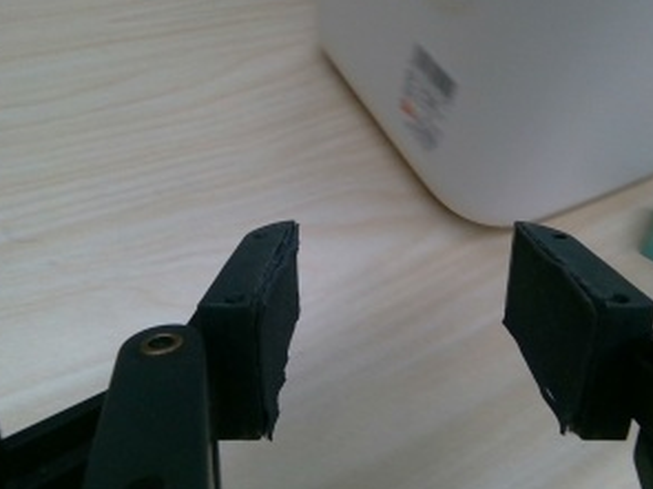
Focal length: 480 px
### What's the camera depth reading for the white bin seen at x=603, y=71? No need to be exact.
Its depth is about 13 cm.

### what depth is point x=291, y=463 at
No need to be exact.
It's roughly 15 cm from the lens.

### What is the depth value of point x=87, y=96? No need to be exact.
Its depth is about 23 cm.

### Tell me the distance from the viewpoint to point x=107, y=189. No need to be exact.
The depth is 20 cm.

### Which of point x=253, y=450 and point x=131, y=16 is at the front, depth-wise?
Closer: point x=253, y=450

### i need the depth for point x=494, y=7
No need to be exact.
13 cm.

### From the camera, how far is point x=215, y=142? No need to be exact.
Somewhere near 22 cm.

